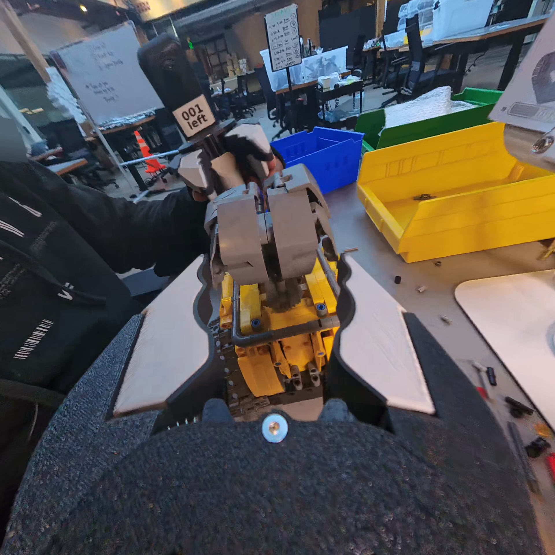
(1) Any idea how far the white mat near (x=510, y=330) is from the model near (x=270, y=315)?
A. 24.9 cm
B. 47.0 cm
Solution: A.
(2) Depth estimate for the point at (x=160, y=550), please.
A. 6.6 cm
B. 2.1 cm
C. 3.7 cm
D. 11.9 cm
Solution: C.
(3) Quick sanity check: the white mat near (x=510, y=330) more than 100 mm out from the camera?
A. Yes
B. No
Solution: A.
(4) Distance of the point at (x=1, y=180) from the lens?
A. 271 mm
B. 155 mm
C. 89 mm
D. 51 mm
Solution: A.
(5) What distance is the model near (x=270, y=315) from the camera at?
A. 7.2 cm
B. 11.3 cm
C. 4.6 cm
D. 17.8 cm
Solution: D.
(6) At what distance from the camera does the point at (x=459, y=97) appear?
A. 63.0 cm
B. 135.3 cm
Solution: A.
